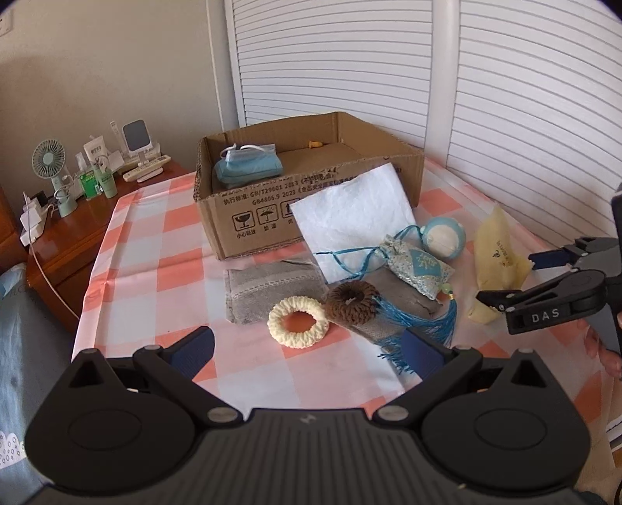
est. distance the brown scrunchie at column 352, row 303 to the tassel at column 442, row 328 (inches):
3.0
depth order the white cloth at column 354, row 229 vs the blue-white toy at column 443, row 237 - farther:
white cloth
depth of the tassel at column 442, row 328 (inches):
8.1
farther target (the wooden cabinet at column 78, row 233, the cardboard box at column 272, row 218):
wooden cabinet
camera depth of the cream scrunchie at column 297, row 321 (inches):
9.1
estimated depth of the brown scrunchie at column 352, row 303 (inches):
8.2
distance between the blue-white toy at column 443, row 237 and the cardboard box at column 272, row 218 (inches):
6.6
